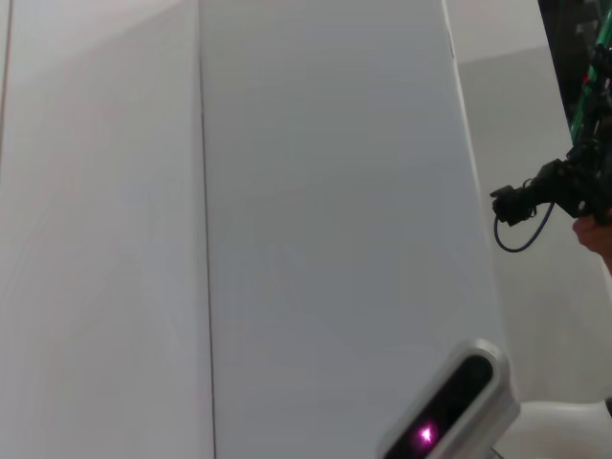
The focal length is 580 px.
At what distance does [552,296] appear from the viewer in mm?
2044

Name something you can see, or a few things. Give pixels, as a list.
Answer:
- cable (516, 251)

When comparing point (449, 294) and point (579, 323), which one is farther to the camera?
point (579, 323)

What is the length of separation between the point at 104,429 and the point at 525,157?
1.989 m

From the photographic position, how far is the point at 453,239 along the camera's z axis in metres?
0.736

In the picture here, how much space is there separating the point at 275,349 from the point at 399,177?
11.05 inches

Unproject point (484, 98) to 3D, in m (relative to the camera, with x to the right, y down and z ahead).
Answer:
(0.723, -0.526, 2.298)

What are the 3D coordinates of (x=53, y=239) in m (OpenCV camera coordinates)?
(-0.225, 0.007, 0.536)

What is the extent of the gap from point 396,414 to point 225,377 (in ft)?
0.751

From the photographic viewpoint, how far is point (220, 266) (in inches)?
32.24

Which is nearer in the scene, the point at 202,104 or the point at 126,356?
the point at 126,356

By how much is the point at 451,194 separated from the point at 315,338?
0.841 feet

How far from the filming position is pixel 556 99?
2222mm

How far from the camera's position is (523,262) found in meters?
2.093

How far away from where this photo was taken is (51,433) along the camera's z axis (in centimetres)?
49.3

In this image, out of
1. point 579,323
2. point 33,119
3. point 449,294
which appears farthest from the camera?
point 579,323

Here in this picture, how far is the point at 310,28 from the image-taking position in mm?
870

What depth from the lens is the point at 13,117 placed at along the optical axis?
513mm
